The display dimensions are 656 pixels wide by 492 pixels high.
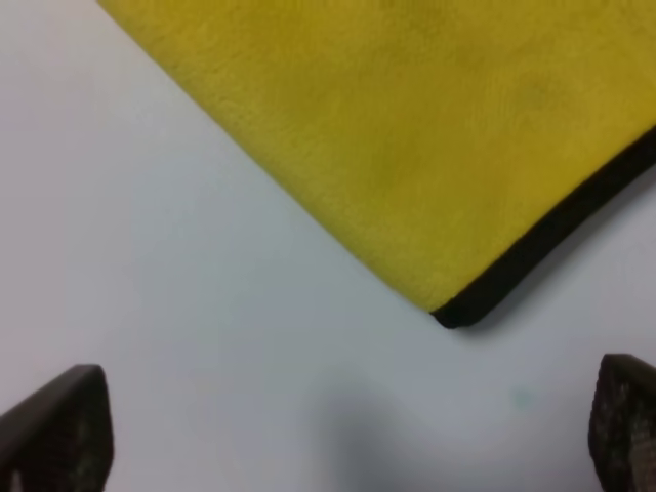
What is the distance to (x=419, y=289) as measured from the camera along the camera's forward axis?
0.667 feet

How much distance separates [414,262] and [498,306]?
0.166 feet

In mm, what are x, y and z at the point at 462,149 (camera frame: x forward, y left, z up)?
(203, -43, 32)

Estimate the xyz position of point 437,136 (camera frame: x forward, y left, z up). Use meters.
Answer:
(0.203, -0.035, 0.036)

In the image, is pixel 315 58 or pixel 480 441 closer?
pixel 315 58

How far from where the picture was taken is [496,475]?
247 millimetres

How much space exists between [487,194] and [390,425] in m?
0.102

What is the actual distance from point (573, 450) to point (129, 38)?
0.728 feet

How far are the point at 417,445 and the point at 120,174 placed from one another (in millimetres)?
152

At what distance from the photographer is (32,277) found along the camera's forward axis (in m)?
0.228

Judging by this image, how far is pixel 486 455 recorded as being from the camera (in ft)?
0.807

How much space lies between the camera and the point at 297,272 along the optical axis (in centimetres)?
22.9

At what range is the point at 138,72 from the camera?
0.702ft

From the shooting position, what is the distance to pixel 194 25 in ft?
0.635

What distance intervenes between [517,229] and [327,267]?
0.068 meters

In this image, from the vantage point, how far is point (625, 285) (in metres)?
0.229

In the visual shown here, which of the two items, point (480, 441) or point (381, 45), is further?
point (480, 441)

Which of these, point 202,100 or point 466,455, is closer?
point 202,100

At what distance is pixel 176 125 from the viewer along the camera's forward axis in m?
0.217

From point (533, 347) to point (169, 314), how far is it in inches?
5.37

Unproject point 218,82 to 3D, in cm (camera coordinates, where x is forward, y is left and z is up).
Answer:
(19.7, 3.5, 5.2)
